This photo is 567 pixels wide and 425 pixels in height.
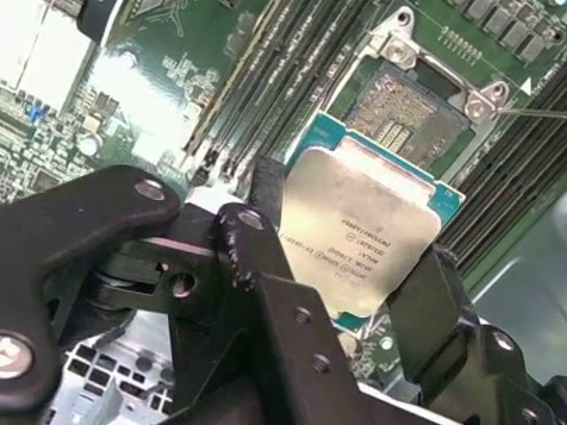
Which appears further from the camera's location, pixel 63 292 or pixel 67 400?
pixel 67 400

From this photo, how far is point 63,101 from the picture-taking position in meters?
0.259

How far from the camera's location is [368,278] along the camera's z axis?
0.493 feet

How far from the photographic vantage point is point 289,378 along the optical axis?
0.232 feet

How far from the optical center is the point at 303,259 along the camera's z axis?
0.148 m

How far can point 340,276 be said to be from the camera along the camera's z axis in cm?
15.0

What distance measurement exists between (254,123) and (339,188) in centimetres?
13.7

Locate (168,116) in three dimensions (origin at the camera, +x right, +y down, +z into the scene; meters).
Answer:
(-0.054, -0.045, 0.271)

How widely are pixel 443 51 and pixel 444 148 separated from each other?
0.149 ft

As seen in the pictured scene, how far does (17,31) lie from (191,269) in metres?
0.193

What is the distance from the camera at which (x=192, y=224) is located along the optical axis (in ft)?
0.373

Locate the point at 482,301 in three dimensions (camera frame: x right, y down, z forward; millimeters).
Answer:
(108, 48, 293)

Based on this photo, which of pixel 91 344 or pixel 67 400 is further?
pixel 91 344

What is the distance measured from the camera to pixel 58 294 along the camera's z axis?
0.084 meters

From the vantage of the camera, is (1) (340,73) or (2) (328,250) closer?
(2) (328,250)

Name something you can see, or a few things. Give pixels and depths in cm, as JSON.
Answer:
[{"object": "socket", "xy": [405, 105], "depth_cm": 26.1}, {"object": "cpu", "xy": [357, 243], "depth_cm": 14.5}]

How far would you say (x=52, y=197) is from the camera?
0.092 metres

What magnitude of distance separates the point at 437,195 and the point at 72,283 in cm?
9.5
